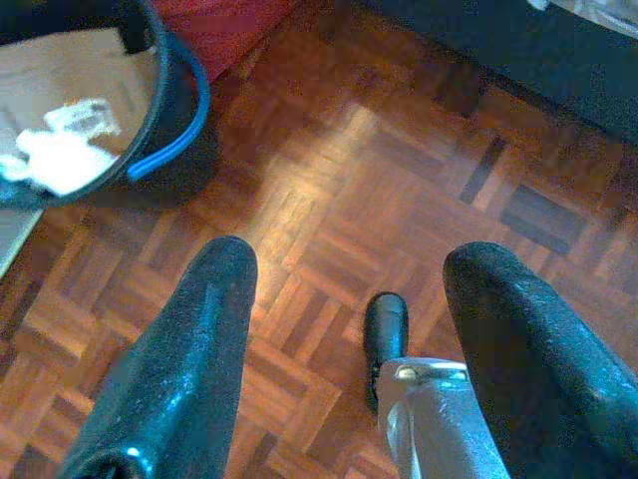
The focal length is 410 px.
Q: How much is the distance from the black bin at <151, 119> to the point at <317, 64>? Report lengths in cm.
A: around 38.8 centimeters
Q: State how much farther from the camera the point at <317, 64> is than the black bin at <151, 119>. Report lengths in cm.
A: around 29.8 centimeters
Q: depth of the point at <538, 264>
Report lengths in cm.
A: around 65.2 centimeters
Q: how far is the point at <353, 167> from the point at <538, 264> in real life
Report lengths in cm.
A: around 34.2 centimeters
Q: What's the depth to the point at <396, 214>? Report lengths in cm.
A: around 67.5 centimeters
